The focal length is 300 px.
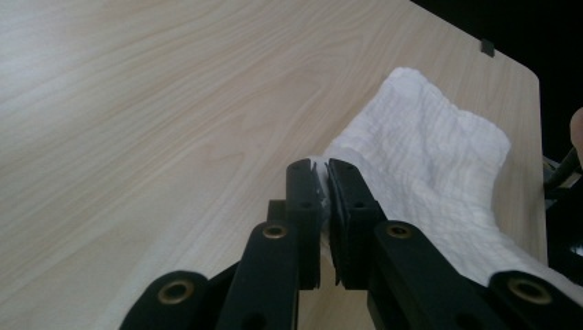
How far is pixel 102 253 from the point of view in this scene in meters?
0.151

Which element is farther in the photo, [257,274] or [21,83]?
[21,83]

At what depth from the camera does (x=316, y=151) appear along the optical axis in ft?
0.757

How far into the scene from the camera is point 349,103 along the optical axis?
0.276m

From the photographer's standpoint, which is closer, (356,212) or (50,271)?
(356,212)

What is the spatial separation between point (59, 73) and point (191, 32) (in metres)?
0.112

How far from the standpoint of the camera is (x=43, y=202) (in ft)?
0.512

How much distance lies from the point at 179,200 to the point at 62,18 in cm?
18.9

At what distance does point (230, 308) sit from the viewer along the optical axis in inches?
1.99

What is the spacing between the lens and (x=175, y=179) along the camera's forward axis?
0.607 ft

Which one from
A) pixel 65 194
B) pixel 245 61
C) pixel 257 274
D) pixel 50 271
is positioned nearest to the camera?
pixel 257 274

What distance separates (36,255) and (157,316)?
13.7 centimetres

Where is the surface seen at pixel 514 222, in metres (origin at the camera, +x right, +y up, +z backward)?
(0.188, -0.048, -0.250)

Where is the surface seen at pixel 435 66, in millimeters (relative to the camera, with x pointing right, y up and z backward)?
(177, 122, -366)

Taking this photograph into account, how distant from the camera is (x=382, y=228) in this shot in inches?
2.85

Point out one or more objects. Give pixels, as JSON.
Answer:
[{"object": "towel", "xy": [440, 165]}]

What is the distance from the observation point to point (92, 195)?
16.5 centimetres

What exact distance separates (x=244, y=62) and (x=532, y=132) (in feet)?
1.102
